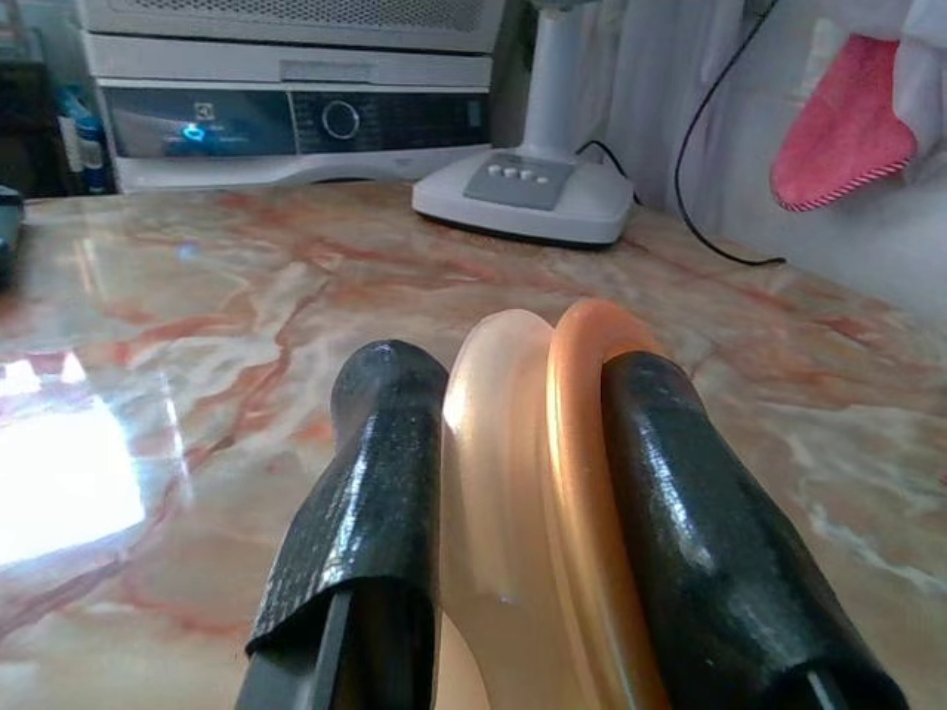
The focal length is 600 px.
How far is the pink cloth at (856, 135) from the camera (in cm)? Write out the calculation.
Physical span ~ 11.5 cm
Edges: (807, 104), (905, 166)
Span in pixels = sqrt((905 - 807)**2 + (166 - 104)**2) = 116 px
Depth = focal length * physical span / span in pixels = 600 * 11.5 / 116 = 59.5 cm
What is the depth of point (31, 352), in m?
0.364
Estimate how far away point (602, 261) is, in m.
0.590
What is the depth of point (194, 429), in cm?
31.7
